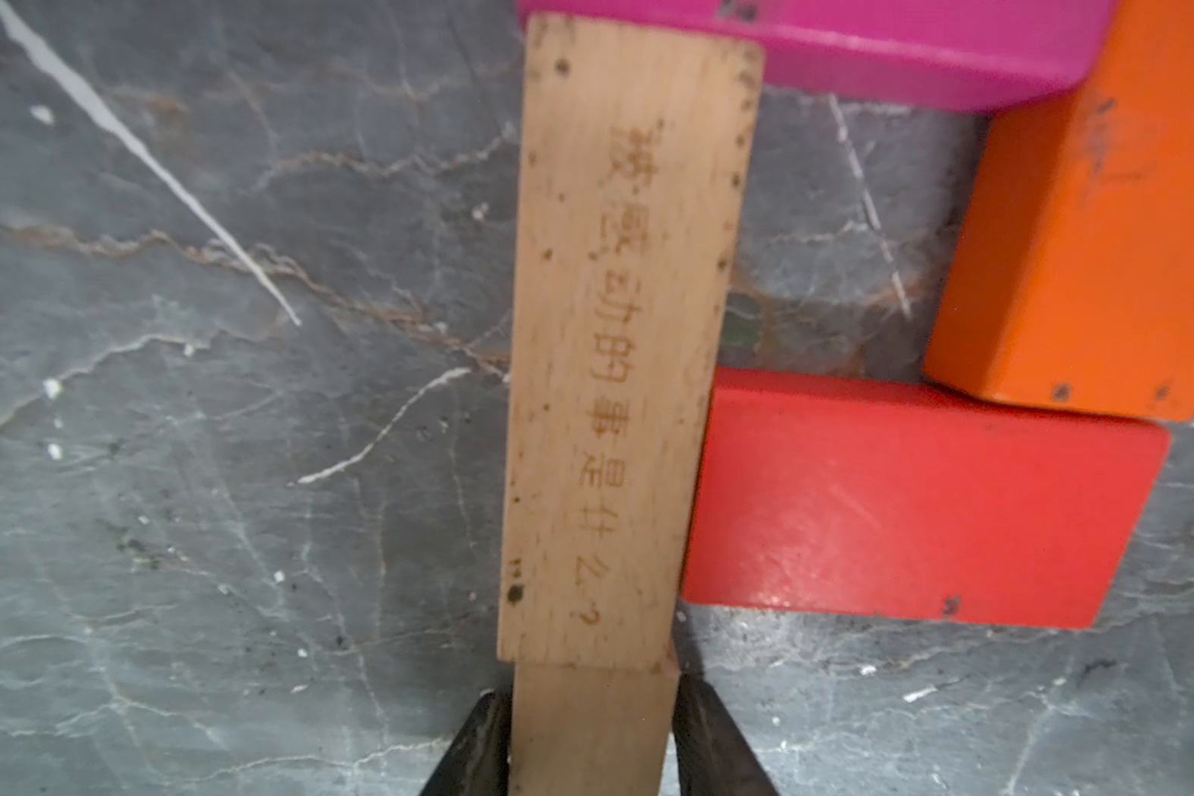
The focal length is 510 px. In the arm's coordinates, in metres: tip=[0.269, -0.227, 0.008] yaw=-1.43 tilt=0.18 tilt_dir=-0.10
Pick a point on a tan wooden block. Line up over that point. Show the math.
Tan wooden block: at (590, 781)
Going straight down, the gripper lands at: (594, 725)
Gap right in the picture ≈ -0.002 m
Gap up in the picture ≈ 0.003 m
Picture right, in the arm's axes = (cos(yaw), sin(yaw)) = (cos(-1.43), sin(-1.43)) = (0.140, -0.990)
Picture up, in the arm's axes = (-sin(yaw), cos(yaw)) = (0.990, 0.140)
Move = gap right · picture right + gap up · picture up = -0.002 · (0.140, -0.990) + 0.003 · (0.990, 0.140) = (0.003, 0.002) m
Goal = tip + move = (0.269, -0.227) + (0.003, 0.002) = (0.272, -0.225) m
Length of the move = √(0.003² + 0.002²) = 0.004 m
Lined up to begin with (within 0.02 m)? 0.004 < 0.02, so yes
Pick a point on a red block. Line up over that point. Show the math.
Red block: at (909, 500)
Going straight down, the gripper lands at: (594, 725)
Gap right in the picture ≈ 0.040 m
Gap up in the picture ≈ 0.049 m
Picture right, in the arm's axes = (cos(yaw), sin(yaw)) = (cos(-1.43), sin(-1.43)) = (0.140, -0.990)
Picture up, in the arm's axes = (-sin(yaw), cos(yaw)) = (0.990, 0.140)
Move = gap right · picture right + gap up · picture up = 0.040 · (0.140, -0.990) + 0.049 · (0.990, 0.140) = (0.054, -0.033) m
Goal = tip + move = (0.269, -0.227) + (0.054, -0.033) = (0.323, -0.260) m
Length of the move = √(0.054² + (-0.033)²) = 0.063 m
Lined up to begin with (within 0.02 m)? 0.063 ≥ 0.02, so no
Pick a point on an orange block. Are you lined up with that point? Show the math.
Orange block: at (1130, 214)
Going straight down, the gripper lands at: (594, 725)
Gap right in the picture ≈ 0.058 m
Gap up in the picture ≈ 0.082 m
Picture right, in the arm's axes = (cos(yaw), sin(yaw)) = (cos(-1.43), sin(-1.43)) = (0.140, -0.990)
Picture up, in the arm's axes = (-sin(yaw), cos(yaw)) = (0.990, 0.140)
Move = gap right · picture right + gap up · picture up = 0.058 · (0.140, -0.990) + 0.082 · (0.990, 0.140) = (0.089, -0.046) m
Goal = tip + move = (0.269, -0.227) + (0.089, -0.046) = (0.358, -0.273) m
Length of the move = √(0.089² + (-0.046)²) = 0.100 m
Lined up (within 0.02 m)? 0.100 ≥ 0.02, so no
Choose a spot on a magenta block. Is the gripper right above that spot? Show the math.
Magenta block: at (852, 47)
Going straight down, the gripper lands at: (594, 725)
Gap right in the picture ≈ 0.025 m
Gap up in the picture ≈ 0.096 m
Picture right, in the arm's axes = (cos(yaw), sin(yaw)) = (cos(-1.43), sin(-1.43)) = (0.140, -0.990)
Picture up, in the arm's axes = (-sin(yaw), cos(yaw)) = (0.990, 0.140)
Move = gap right · picture right + gap up · picture up = 0.025 · (0.140, -0.990) + 0.096 · (0.990, 0.140) = (0.099, -0.011) m
Goal = tip + move = (0.269, -0.227) + (0.099, -0.011) = (0.368, -0.238) m
Length of the move = √(0.099² + (-0.011)²) = 0.100 m
Lined up (within 0.02 m)? 0.100 ≥ 0.02, so no
